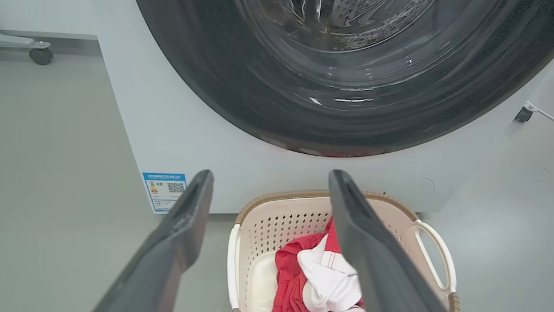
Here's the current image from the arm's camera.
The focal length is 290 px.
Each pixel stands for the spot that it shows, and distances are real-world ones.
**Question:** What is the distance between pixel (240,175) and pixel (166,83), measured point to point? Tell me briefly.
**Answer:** My estimate is 7.6 inches.

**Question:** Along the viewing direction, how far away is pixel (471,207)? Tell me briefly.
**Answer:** About 30.3 inches from the camera.

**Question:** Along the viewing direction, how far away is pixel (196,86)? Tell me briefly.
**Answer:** 14.5 inches from the camera.

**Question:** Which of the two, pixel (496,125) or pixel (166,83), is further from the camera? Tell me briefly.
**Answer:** I think pixel (496,125).

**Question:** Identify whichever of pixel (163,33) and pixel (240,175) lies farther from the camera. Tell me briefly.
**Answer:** Pixel (240,175), it's more distant.

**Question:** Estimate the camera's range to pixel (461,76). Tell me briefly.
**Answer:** Depth: 15.7 inches.

